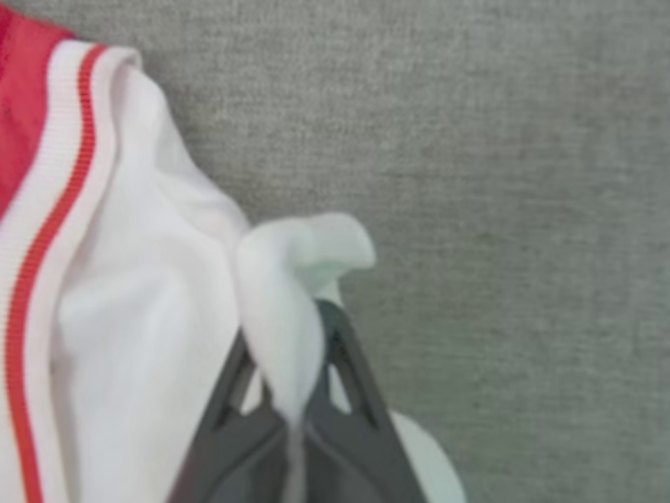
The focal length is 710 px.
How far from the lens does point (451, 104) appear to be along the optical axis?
0.450ft

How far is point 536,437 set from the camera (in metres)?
0.132

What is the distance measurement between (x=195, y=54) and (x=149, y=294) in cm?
5.2

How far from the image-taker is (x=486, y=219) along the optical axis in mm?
135

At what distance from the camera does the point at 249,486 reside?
0.071 m

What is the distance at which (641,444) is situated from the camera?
5.19 inches

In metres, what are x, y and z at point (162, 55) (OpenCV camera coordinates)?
(-0.034, -0.039, 0.139)

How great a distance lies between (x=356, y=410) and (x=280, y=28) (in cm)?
8.4

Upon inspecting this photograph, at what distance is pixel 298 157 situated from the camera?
136 millimetres

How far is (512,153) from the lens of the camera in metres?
0.136

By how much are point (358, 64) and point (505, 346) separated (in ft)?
0.199

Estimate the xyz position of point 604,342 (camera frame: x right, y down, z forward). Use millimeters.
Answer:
(50, 17, 133)

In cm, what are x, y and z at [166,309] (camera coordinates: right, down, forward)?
(-2.8, 0.9, 11.3)

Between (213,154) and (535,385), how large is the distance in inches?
2.95

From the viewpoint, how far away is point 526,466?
13.1 centimetres

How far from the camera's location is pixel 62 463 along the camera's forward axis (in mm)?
116

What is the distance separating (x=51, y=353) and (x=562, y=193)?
0.097 metres

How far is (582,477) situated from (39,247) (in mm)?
107
